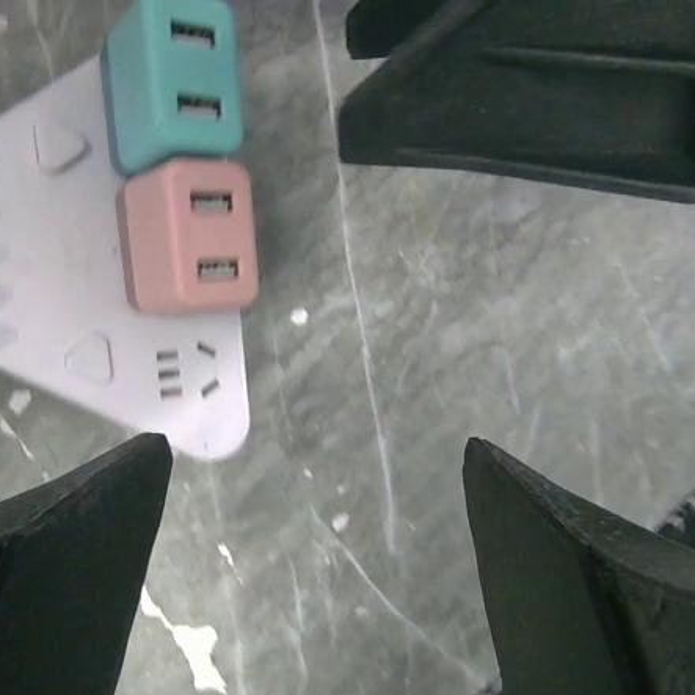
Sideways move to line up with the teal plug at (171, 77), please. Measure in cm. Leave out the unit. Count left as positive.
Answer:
4.5
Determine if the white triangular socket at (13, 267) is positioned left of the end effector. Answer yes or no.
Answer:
yes
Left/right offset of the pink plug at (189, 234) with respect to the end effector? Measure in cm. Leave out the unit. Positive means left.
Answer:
4.1
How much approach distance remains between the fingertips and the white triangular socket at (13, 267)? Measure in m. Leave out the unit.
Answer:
0.058
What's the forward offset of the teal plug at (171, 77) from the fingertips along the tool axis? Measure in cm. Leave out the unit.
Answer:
7.6
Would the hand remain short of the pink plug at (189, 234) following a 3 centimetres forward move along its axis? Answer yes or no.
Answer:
yes
